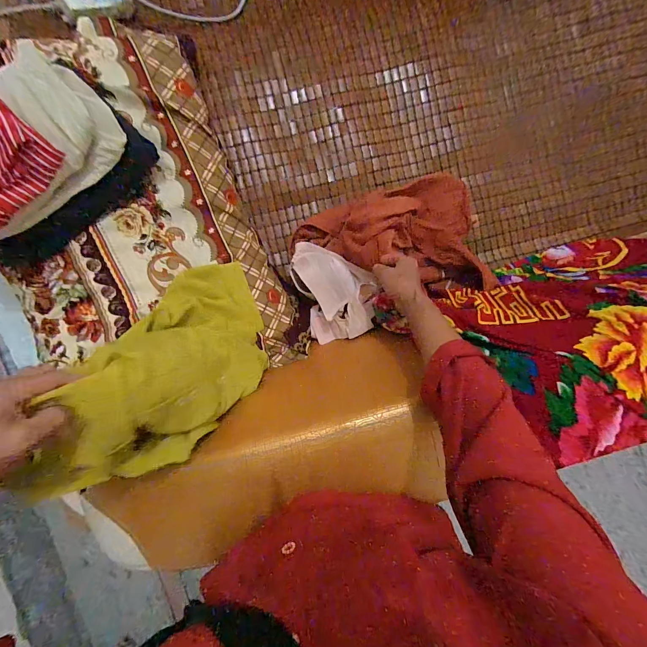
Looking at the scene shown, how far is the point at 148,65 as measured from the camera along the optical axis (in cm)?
53.7

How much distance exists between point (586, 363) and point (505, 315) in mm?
143

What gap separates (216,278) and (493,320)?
18.68 inches

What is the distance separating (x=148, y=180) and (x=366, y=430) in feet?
1.698

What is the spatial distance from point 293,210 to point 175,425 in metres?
0.485

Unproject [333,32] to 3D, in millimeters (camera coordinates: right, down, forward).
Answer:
(22, -606, 682)

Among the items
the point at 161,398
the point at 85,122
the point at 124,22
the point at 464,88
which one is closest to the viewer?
the point at 161,398

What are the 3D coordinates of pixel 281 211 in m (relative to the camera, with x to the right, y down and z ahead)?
(-0.088, -0.235, 0.690)

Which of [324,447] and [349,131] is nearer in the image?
[324,447]

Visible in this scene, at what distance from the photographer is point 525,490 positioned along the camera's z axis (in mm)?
258

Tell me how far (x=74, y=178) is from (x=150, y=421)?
0.346m

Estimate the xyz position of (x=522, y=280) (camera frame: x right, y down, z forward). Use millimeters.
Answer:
(395, -85, 649)

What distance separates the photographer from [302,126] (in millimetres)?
689

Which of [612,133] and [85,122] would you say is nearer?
[85,122]

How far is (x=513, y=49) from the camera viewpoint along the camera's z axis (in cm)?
70.9

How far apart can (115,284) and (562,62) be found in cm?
100.3

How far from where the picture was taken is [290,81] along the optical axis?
2.243ft

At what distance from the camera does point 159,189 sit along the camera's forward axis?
0.539 m

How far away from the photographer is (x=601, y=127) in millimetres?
722

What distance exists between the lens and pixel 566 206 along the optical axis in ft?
2.398

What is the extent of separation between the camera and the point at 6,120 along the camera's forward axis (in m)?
0.384

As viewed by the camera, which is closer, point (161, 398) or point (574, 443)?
point (161, 398)

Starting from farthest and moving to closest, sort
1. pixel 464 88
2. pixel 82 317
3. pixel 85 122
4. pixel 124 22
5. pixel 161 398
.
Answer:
pixel 464 88 > pixel 124 22 > pixel 82 317 > pixel 85 122 > pixel 161 398
